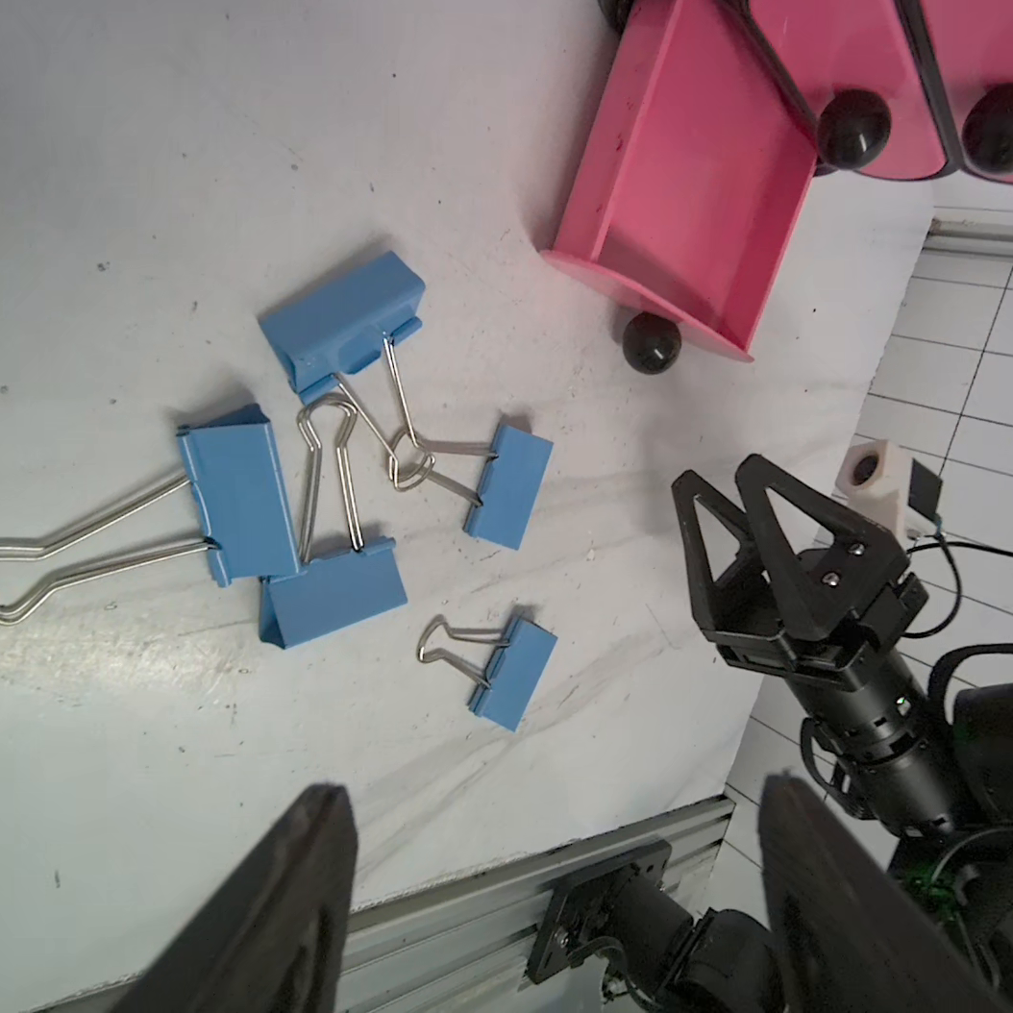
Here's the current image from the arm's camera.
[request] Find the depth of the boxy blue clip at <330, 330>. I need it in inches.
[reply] 8.3 in.
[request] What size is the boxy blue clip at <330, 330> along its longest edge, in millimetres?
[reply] 54 mm.
